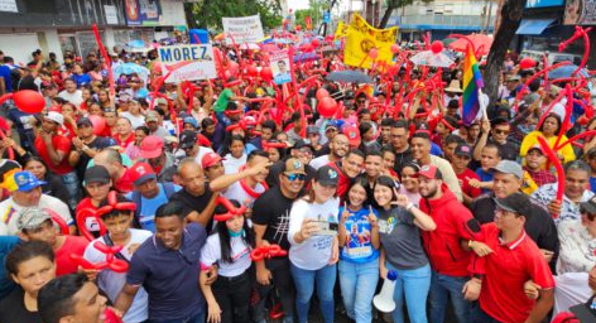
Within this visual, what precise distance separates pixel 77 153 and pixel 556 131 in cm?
604

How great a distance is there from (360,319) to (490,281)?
1.18 meters

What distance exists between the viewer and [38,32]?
534 inches

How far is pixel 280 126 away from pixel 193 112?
2085 mm

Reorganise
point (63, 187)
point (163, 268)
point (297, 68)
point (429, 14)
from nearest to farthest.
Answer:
point (163, 268)
point (63, 187)
point (297, 68)
point (429, 14)

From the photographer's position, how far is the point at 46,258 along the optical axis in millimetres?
2302

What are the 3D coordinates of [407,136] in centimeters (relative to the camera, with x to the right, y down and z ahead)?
(133, -29, 438)

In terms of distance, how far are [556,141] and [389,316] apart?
112 inches

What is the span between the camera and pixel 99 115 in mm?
6325

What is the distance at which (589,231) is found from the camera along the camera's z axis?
256 cm

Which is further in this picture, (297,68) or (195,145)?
(297,68)

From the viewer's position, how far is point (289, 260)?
351 cm

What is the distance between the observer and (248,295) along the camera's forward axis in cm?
333

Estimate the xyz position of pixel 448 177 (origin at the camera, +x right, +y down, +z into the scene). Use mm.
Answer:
(1548, 163, 3648)

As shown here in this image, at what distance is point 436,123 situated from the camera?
5716 millimetres

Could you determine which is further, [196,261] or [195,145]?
[195,145]

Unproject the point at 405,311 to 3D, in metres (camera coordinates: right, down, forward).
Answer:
(1.16, 1.60, 3.83)

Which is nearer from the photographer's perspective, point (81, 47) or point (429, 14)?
point (81, 47)

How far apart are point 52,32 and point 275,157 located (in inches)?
540

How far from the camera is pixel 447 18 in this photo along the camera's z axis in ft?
123

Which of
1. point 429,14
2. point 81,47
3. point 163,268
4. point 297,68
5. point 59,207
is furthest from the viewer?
point 429,14

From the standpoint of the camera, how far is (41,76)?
37.0 feet

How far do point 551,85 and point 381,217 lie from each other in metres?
6.12
